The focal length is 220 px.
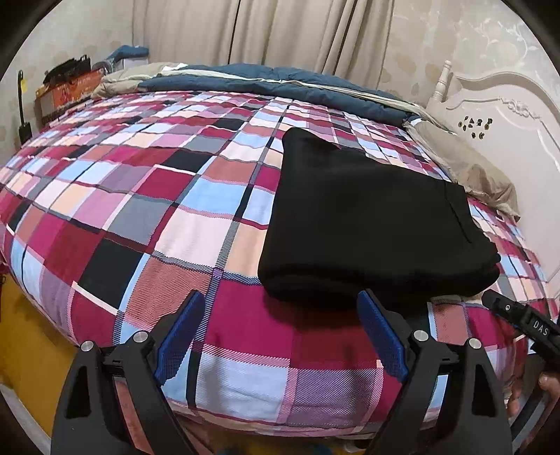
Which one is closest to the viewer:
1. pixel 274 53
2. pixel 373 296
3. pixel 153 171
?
pixel 373 296

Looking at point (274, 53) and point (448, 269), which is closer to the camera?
point (448, 269)

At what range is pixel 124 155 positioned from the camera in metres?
0.262

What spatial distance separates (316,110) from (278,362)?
74.2 centimetres

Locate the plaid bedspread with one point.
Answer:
(168, 209)

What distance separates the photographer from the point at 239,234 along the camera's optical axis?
196 millimetres

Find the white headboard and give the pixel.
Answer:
(507, 116)

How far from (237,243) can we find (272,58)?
1.632 meters

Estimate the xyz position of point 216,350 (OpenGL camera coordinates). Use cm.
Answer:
(-4.4, -8.0, -12.9)

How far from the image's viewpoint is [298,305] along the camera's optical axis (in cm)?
16.2

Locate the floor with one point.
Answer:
(31, 332)

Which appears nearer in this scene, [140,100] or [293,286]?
[293,286]

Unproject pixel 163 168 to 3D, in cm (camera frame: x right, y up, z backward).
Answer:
(-15.6, 8.9, -24.7)

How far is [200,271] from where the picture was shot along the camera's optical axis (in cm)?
16.4

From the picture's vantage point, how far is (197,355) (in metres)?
0.124

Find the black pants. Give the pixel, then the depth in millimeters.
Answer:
(364,224), 162 millimeters

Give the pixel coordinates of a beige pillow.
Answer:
(472,168)

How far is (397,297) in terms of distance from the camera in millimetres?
144

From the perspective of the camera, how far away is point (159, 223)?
0.607ft

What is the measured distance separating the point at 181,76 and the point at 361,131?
79.2 centimetres

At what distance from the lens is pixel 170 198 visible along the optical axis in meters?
0.209

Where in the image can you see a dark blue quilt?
(265,86)

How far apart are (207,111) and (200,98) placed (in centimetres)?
20.3
